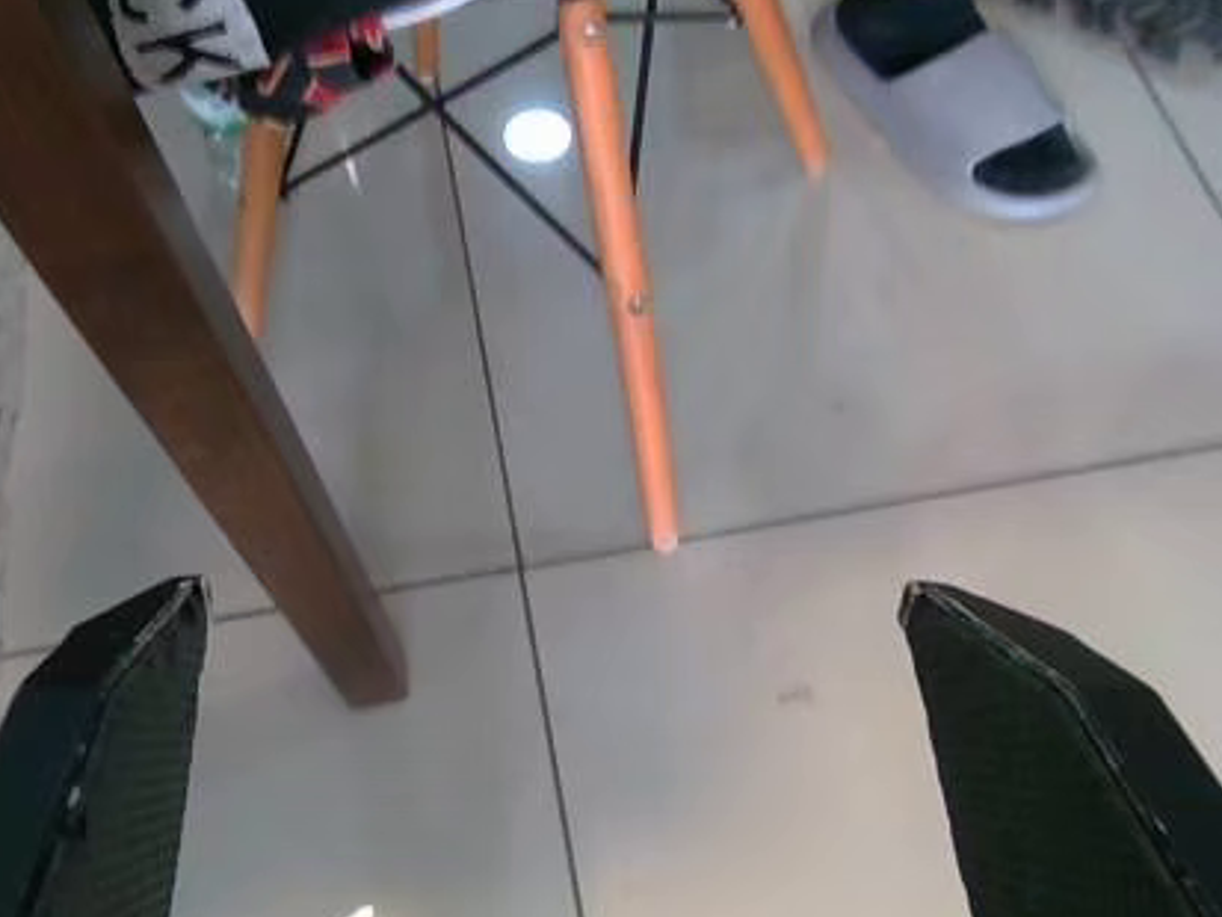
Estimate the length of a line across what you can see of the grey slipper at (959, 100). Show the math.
True size ≈ 13.1 cm
Endpoints: (894, 153), (1018, 53)
Apparent size = √((1018 - 894)² + (153 - 53)²) = 159 px
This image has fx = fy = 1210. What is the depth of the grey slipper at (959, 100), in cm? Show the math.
Depth = focal length · true size / apparent size = 1210 · 13.1 / 159 = 99.7 cm
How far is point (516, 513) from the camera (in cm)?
84.2
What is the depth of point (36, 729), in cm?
8.1
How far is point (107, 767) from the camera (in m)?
0.08
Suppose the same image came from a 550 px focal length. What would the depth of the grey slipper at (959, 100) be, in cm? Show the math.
Depth = focal length · true size / apparent size = 550 · 13.1 / 159 = 45.3 cm
